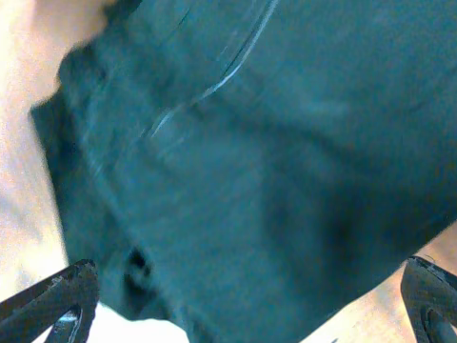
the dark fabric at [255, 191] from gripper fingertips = 0.08 m
